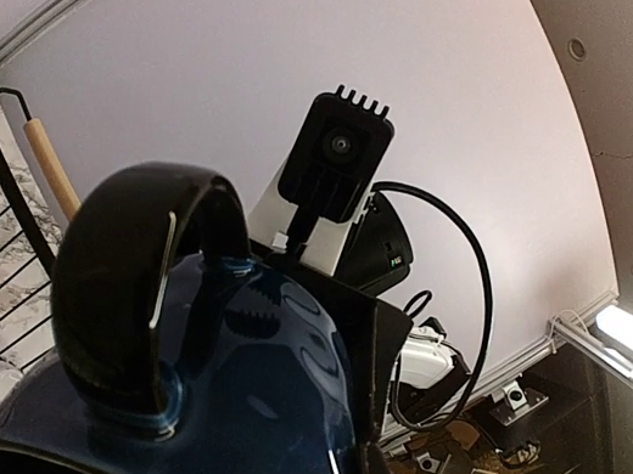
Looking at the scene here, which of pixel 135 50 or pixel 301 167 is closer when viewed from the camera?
pixel 301 167

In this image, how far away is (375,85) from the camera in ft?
2.099

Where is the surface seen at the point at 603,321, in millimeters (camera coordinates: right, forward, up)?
(528, 619, -154)

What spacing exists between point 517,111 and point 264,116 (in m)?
0.454

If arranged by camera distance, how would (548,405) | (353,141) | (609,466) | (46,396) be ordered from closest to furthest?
1. (46,396)
2. (353,141)
3. (548,405)
4. (609,466)

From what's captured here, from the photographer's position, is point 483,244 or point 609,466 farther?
point 609,466

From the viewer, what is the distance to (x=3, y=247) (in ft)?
1.416

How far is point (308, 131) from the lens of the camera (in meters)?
0.172

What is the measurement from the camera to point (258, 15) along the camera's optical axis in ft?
1.961

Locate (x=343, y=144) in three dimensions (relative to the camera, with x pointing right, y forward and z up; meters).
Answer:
(0.011, 0.169, 0.039)

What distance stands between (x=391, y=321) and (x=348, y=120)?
0.086 m

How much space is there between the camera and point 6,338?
37.0 centimetres

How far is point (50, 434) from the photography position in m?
0.053

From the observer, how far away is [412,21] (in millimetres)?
620

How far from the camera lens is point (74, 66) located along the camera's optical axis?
22.81 inches

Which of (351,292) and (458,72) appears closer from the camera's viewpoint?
(351,292)

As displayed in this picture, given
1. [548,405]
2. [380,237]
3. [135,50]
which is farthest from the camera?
[548,405]

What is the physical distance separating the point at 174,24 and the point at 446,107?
47.6 cm

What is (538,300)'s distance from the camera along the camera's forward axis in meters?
0.755

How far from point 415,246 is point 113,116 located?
22.14 inches

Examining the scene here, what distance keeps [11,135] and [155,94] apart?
25.9cm

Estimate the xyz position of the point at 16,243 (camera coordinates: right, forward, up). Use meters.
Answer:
(-0.412, 0.462, -0.006)

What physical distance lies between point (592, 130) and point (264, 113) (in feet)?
6.690
